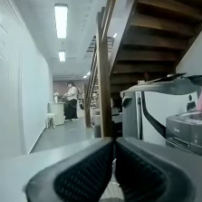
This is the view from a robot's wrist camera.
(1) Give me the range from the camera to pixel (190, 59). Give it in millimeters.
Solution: About 1822mm from the camera.
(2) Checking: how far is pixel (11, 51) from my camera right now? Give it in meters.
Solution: Close to 1.509m.
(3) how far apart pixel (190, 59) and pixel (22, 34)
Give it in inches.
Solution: Straight line: 106.0in.
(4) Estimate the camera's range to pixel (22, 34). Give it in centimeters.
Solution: I'd estimate 184.4cm.
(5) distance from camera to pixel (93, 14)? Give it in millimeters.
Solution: Pixel (93, 14) sits about 2150mm away.
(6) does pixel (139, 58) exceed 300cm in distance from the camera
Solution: no
